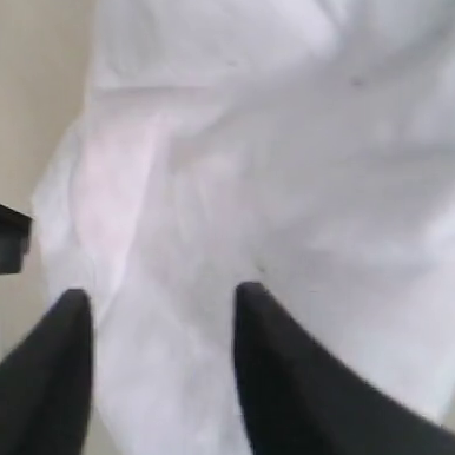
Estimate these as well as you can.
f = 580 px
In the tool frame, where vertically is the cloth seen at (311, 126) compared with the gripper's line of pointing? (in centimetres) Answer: 1.4 up
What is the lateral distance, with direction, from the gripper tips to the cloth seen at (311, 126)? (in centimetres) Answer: 5.8 to the right
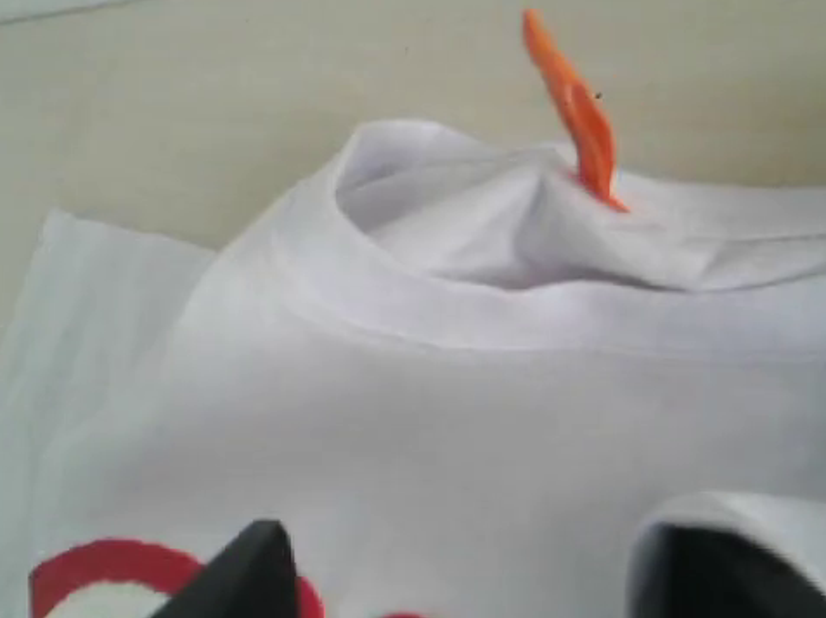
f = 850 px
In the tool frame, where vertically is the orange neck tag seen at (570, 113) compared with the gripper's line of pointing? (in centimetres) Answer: 6.0 up
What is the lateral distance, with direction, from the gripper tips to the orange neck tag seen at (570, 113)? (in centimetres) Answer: 1.6 to the right
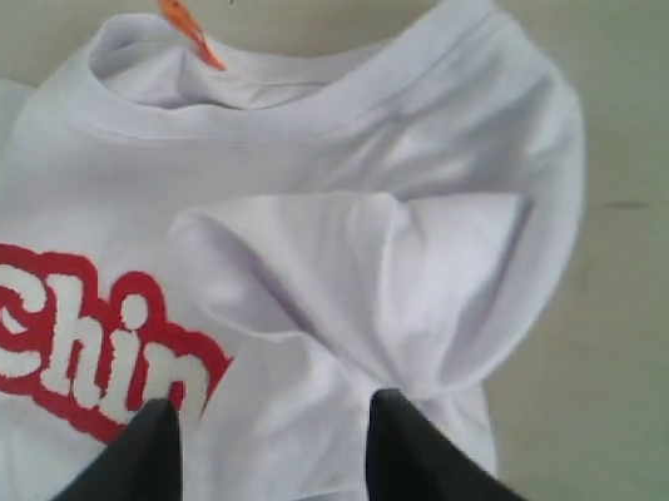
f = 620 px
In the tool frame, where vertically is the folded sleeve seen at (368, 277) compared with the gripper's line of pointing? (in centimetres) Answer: 1.2 up
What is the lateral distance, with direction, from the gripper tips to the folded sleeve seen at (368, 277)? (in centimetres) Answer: 2.8 to the right
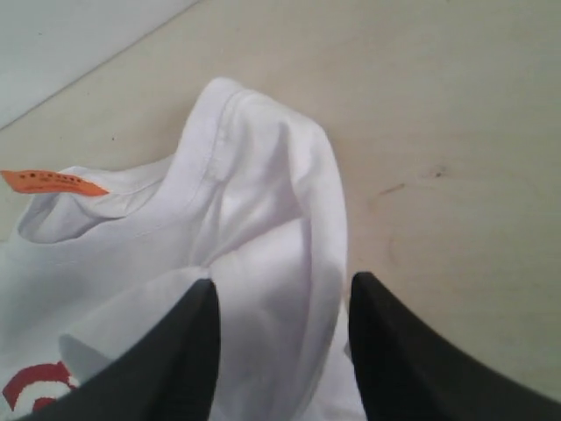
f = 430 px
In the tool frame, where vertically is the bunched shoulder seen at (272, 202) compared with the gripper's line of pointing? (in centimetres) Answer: 1.2 up
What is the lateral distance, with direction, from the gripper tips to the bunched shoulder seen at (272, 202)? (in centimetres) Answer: 0.4 to the left
